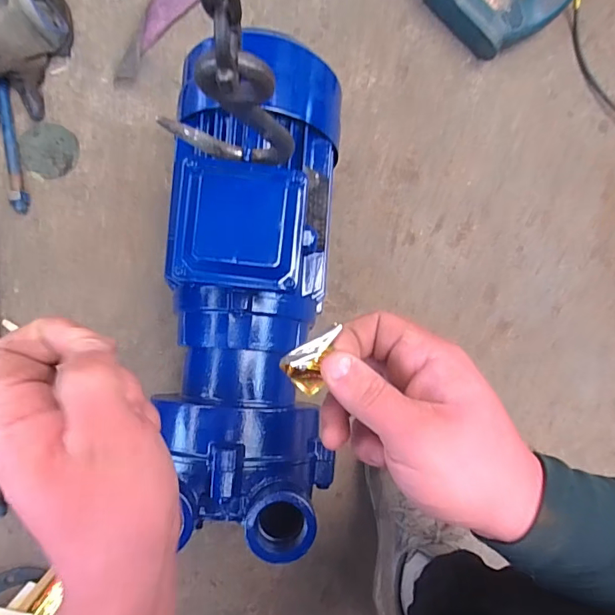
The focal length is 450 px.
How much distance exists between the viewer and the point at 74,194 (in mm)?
644

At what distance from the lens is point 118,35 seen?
2.239 ft

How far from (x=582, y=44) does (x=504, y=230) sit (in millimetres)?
320

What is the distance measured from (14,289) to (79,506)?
52.6 cm

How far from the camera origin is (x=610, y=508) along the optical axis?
22.3 centimetres

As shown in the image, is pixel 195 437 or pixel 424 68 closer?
pixel 195 437

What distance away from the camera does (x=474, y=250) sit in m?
0.674

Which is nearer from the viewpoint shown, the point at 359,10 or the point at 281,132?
the point at 281,132

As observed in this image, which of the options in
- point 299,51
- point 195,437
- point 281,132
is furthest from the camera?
point 299,51

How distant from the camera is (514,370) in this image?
66.0 cm

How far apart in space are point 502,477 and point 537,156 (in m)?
0.625

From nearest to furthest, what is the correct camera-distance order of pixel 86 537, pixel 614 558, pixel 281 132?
pixel 86 537 → pixel 614 558 → pixel 281 132

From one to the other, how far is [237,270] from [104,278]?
1.048ft

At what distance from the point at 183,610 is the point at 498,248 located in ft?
2.222

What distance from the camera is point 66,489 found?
0.188 metres

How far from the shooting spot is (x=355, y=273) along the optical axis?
660mm

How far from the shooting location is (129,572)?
19.5 cm

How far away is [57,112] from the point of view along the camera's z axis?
659 mm

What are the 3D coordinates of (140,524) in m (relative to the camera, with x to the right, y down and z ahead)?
(-0.076, 0.100, 0.199)

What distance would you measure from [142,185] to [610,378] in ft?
2.401

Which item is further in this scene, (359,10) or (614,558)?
(359,10)

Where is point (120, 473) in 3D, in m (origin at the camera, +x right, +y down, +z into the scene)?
(-0.083, 0.074, 0.195)

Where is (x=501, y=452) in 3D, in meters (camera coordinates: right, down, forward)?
(0.096, 0.072, 0.214)
